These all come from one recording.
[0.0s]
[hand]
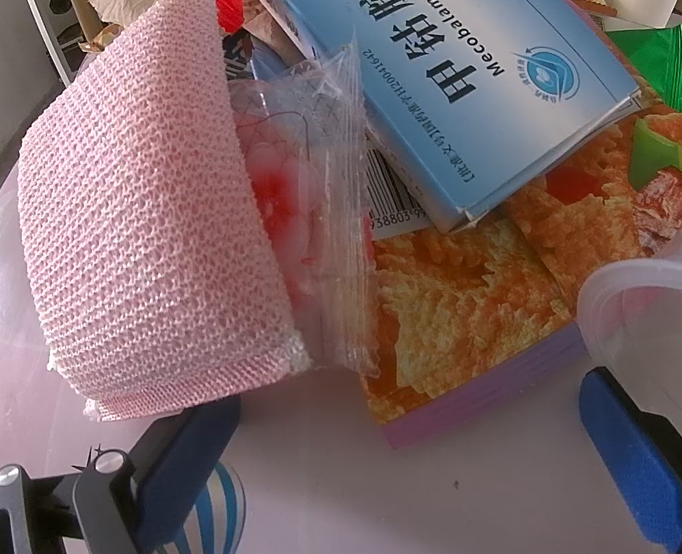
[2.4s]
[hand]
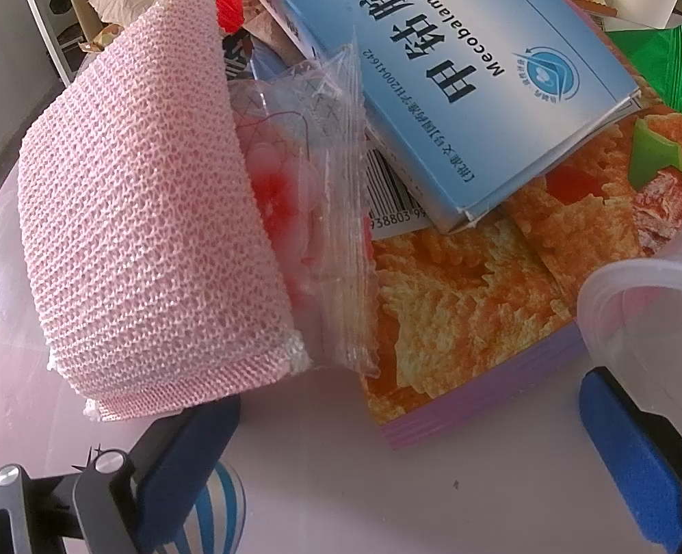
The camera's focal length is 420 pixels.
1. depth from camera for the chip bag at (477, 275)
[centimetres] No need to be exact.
11 cm
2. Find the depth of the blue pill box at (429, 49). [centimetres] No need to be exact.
10 cm
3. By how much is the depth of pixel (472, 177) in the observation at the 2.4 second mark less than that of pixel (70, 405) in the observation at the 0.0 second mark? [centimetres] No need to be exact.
4 cm
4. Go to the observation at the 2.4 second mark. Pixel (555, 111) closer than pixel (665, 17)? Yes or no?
yes
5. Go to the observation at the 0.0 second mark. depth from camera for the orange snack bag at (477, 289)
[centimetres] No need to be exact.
11 cm
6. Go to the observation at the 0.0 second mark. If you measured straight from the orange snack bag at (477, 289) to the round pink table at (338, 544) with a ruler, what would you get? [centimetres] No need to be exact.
8 cm
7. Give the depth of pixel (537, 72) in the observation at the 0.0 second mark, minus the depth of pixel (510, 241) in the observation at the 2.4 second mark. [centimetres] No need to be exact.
-2 cm
